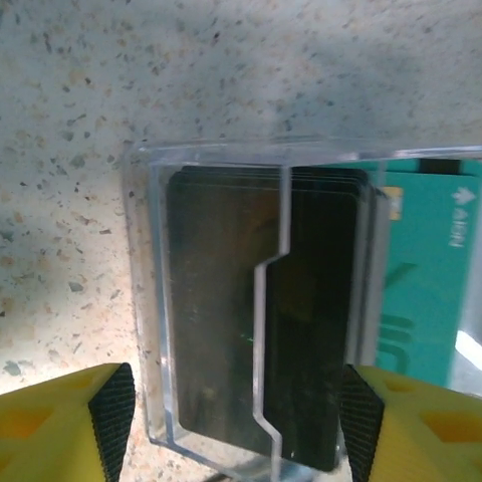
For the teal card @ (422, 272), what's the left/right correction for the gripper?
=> right: 6.2 cm
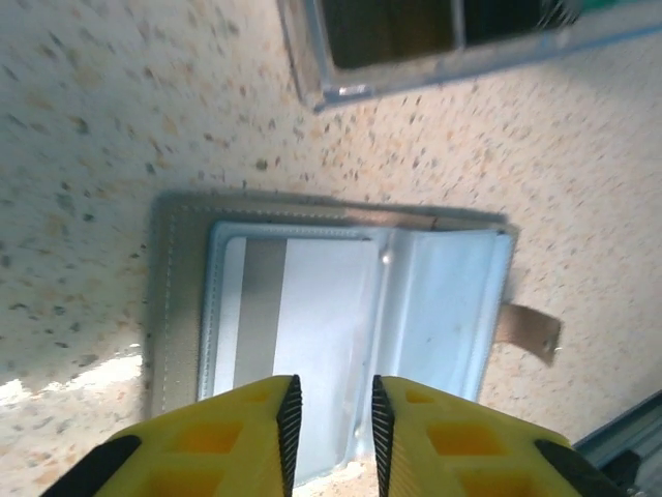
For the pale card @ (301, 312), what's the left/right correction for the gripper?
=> left: 1.1 cm
